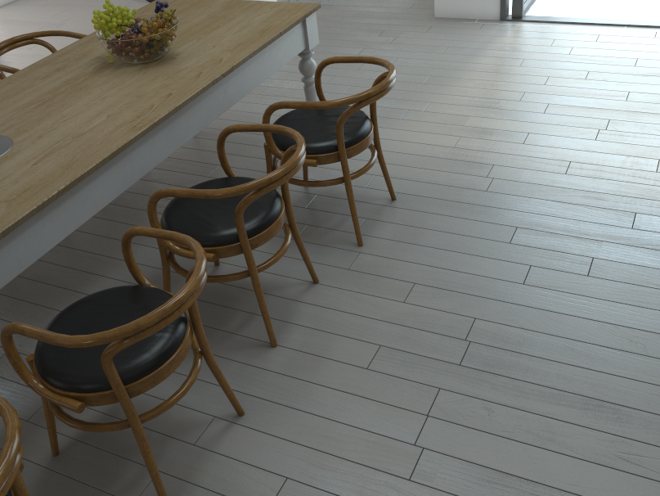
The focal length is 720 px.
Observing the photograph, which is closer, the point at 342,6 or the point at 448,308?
the point at 448,308

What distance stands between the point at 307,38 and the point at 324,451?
7.10 ft

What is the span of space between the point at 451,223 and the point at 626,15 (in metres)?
2.99

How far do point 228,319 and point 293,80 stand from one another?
2.48 metres

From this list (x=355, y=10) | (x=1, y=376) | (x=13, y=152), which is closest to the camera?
(x=13, y=152)

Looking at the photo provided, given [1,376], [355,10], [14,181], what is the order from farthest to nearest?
[355,10], [1,376], [14,181]

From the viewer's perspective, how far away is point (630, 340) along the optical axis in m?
2.63

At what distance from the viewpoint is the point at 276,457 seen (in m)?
2.37

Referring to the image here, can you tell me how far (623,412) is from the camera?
2.37 metres

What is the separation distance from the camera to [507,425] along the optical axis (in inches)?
93.5

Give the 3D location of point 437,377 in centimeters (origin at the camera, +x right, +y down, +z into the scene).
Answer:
(38, 46, 258)

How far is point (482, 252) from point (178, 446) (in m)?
1.51

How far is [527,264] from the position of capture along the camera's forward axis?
305 cm

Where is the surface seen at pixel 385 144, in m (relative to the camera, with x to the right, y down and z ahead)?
(0.31, -0.58, 4.06)

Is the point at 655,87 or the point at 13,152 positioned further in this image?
the point at 655,87

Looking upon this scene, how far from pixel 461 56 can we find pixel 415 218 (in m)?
2.04

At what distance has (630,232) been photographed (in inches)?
124

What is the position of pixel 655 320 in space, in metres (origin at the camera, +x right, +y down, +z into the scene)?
(1.21, 0.27, 2.70)

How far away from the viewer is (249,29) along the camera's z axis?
3.46 m

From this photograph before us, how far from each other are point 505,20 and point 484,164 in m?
2.22

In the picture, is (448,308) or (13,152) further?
(448,308)

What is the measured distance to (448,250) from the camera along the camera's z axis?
10.5 feet

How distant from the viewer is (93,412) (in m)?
2.62
